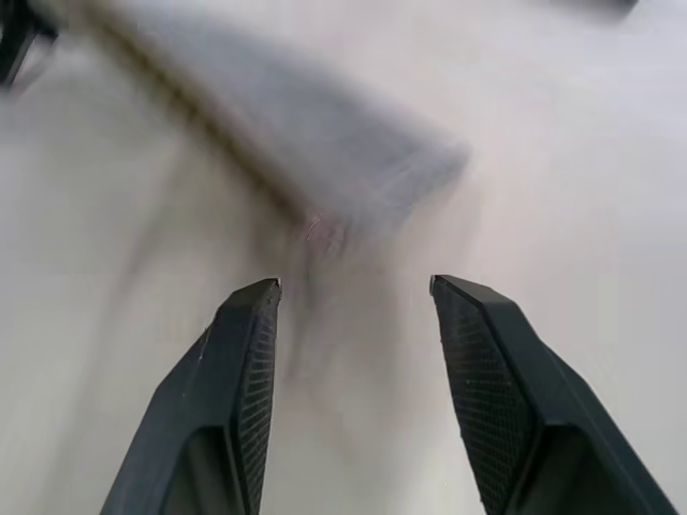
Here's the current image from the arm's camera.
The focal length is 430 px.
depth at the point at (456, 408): 8.5 cm
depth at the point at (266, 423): 7.4 cm
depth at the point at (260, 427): 6.9 cm
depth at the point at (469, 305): 7.9 cm
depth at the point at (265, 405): 7.4 cm
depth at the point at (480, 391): 7.2 cm
